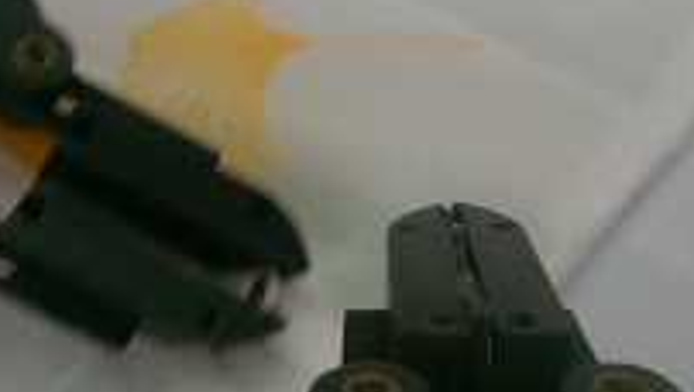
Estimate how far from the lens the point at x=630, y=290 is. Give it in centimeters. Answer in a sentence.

Seen from the camera, the point at x=630, y=290 lies at a depth of 11.3 cm.

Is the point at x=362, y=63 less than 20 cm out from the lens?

Yes.

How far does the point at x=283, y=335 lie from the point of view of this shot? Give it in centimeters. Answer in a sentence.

The z-distance from the camera to the point at x=283, y=335 is 12.3 cm.

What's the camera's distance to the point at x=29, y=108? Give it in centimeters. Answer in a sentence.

The point at x=29, y=108 sits 10.3 cm from the camera.

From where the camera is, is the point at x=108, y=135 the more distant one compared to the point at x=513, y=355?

Yes.

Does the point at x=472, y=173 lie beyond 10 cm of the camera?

Yes.

